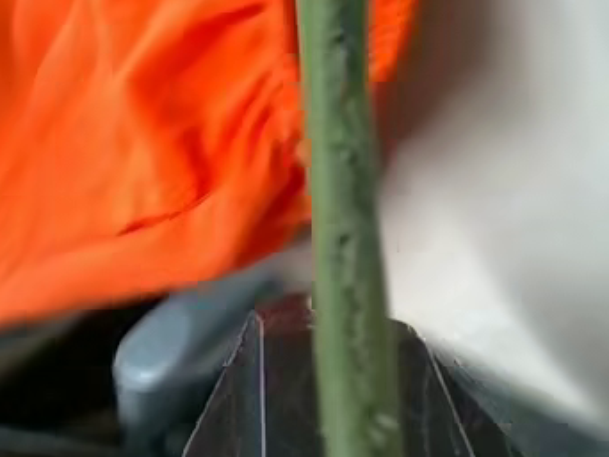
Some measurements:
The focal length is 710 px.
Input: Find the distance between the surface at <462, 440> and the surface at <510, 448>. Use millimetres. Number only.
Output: 5
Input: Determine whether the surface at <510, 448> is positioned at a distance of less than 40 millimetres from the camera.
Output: no
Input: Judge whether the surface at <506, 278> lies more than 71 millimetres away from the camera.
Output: yes
